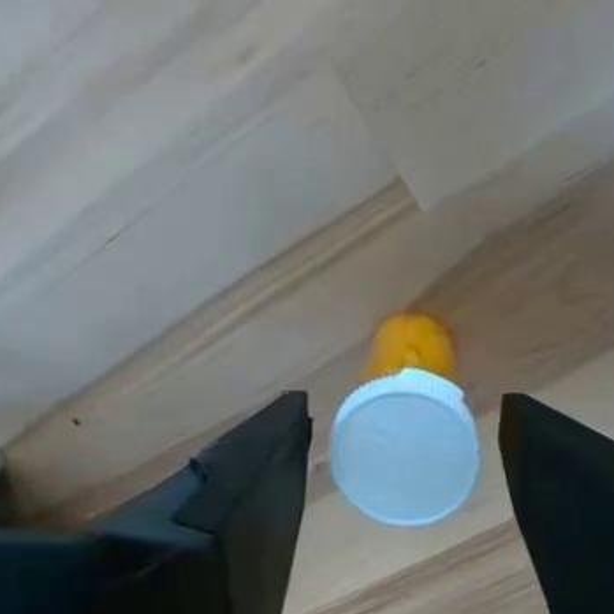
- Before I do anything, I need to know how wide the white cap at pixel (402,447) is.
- roughly 0.025 meters
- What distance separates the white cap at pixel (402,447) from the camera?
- Around 0.094 meters.
